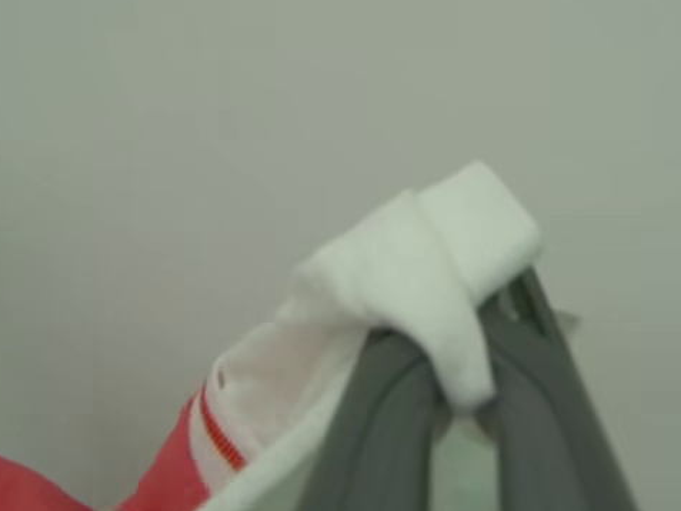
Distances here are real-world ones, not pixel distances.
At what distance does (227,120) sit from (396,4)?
9.9 cm

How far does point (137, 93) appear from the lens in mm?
351

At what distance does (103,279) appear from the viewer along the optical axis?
39.3 centimetres

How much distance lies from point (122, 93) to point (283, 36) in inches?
3.59

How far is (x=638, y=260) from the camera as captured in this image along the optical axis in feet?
0.94

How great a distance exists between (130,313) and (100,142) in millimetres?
92

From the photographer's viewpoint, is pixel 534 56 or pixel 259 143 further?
pixel 259 143

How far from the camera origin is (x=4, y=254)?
41.3cm

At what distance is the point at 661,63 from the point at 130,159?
0.26m

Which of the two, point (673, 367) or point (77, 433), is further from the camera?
point (77, 433)

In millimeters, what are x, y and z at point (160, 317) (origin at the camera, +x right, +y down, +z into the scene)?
(-92, 31, 387)

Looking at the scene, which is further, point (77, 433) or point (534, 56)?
point (77, 433)

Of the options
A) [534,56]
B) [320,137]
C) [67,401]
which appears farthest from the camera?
[67,401]

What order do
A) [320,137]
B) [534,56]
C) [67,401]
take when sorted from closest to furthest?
[534,56] < [320,137] < [67,401]

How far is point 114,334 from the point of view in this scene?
0.40 m

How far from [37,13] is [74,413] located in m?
0.22

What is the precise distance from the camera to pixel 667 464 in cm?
31.1

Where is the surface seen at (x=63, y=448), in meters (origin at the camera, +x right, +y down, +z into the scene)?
(-0.158, 0.111, 0.443)

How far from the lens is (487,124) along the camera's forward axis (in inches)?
11.52

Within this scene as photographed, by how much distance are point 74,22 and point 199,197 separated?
0.10 meters

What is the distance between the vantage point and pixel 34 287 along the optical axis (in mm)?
412

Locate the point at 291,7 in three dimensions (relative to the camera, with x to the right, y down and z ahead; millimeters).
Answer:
(-22, -111, 309)

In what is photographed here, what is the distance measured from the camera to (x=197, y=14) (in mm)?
327
